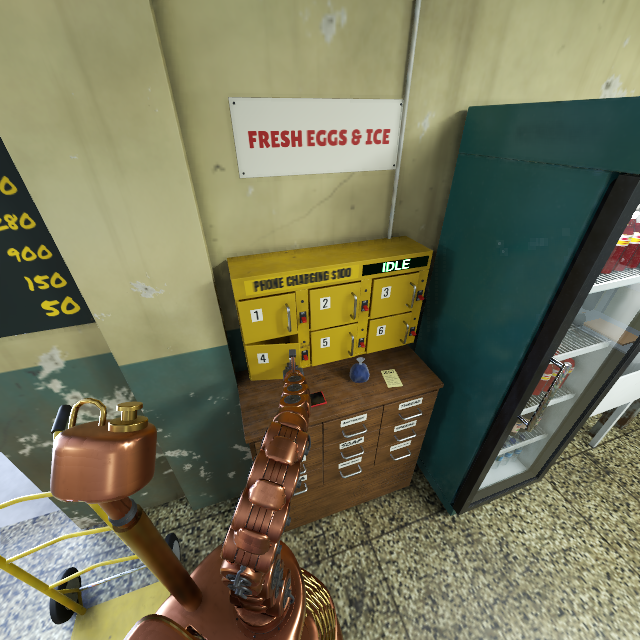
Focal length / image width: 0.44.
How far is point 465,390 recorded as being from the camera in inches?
54.32

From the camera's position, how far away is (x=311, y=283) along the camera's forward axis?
42.33 inches

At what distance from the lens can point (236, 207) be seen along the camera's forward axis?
41.23 inches

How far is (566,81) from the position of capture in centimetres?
119.0

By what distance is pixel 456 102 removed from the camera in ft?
3.60

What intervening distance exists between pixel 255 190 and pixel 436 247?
87.9 centimetres

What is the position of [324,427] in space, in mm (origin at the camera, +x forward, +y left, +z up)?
(1232, -19, -446)

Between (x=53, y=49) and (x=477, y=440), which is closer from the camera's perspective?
(x=53, y=49)

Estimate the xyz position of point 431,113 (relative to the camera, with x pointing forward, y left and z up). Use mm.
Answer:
(1090, -409, 758)

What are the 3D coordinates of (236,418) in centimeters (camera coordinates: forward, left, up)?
(146.0, 41.1, -48.4)

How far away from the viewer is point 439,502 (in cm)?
178.4

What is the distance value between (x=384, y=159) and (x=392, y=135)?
0.08 m

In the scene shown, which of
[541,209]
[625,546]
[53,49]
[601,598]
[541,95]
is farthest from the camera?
[625,546]

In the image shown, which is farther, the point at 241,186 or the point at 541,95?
the point at 541,95

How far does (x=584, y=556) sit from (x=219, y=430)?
201.1cm

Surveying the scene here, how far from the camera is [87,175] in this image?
0.80 metres

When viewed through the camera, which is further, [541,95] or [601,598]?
[601,598]

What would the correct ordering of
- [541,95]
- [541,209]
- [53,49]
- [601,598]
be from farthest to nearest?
[601,598] → [541,95] → [541,209] → [53,49]

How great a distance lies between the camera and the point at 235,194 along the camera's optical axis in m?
1.02

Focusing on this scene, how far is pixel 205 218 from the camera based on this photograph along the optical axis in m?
1.03

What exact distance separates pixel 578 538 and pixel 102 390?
2.53 metres

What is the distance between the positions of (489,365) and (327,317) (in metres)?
0.69

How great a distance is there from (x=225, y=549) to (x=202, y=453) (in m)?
1.06
